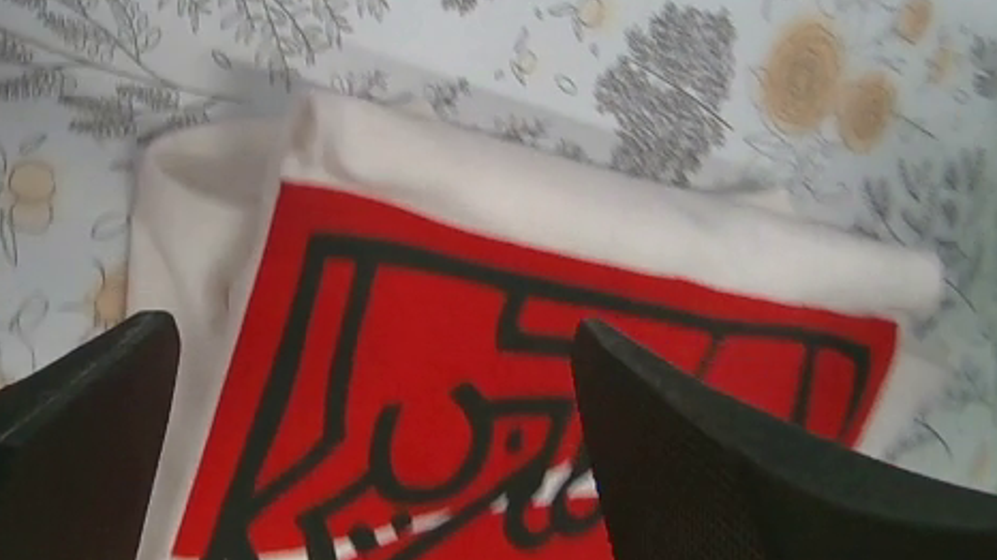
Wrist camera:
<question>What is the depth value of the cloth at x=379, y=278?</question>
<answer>The depth of the cloth at x=379, y=278 is 214 millimeters.</answer>
